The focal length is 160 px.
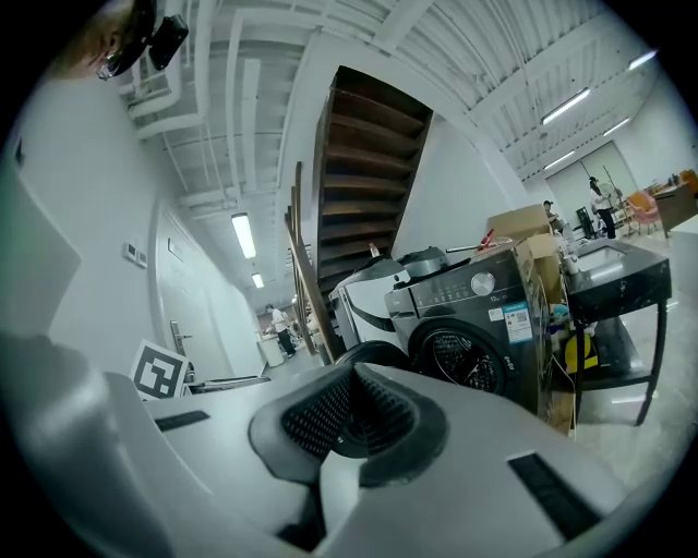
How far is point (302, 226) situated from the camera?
2.322 metres

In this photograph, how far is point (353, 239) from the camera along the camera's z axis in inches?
89.71

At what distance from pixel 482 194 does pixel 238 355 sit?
3.856 m

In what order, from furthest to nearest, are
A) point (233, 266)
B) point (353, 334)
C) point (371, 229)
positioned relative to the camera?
point (233, 266) → point (371, 229) → point (353, 334)

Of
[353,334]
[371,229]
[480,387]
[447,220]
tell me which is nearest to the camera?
[480,387]

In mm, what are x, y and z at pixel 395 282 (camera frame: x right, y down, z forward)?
(356, 20, 1251)

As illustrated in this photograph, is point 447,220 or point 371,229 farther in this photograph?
point 371,229

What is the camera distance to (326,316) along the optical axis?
215.8cm

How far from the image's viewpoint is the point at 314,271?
221.7 centimetres

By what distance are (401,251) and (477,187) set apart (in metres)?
1.364

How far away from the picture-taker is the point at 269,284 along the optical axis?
436.2 cm

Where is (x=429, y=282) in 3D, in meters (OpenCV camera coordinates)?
(0.303, 0.010, 0.591)

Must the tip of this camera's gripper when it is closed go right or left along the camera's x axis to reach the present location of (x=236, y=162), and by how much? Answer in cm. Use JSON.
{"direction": "left", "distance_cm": 110.8}

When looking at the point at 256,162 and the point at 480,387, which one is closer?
the point at 480,387

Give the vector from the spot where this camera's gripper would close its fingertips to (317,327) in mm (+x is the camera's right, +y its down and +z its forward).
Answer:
(-431, 609, 2130)

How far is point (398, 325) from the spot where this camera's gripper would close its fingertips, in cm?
77.8

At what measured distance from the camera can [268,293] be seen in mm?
4472

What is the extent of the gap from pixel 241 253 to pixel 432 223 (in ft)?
11.446

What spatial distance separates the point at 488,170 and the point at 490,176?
0.236 ft

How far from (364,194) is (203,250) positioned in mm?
2371

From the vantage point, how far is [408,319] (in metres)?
0.735

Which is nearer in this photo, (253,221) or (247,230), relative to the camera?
(247,230)

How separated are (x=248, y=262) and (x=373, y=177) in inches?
124.82

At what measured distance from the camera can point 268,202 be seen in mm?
2181

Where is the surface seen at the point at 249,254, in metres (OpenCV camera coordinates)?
(-1.784, -0.460, 2.668)

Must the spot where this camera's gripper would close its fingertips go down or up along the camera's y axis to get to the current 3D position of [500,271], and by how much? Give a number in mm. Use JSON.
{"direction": "up", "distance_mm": 77}

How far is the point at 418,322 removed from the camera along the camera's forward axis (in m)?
0.681
